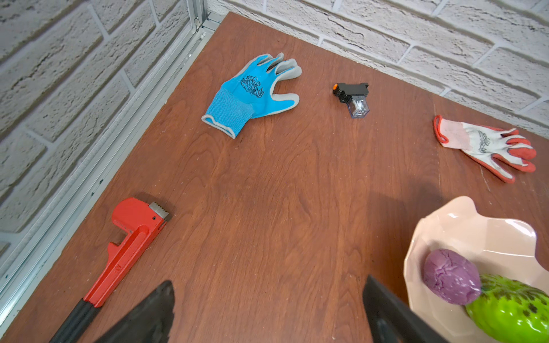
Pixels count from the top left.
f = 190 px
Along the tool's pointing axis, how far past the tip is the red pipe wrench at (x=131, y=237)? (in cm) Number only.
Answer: 11.3
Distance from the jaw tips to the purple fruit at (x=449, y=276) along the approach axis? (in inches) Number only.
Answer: 3.9
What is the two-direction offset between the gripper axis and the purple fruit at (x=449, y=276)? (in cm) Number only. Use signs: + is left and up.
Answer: [-22.7, -12.7]
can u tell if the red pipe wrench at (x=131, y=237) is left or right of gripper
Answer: left
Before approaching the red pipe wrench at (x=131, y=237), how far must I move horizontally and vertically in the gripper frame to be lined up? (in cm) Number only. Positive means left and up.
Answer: [16.8, -7.9]
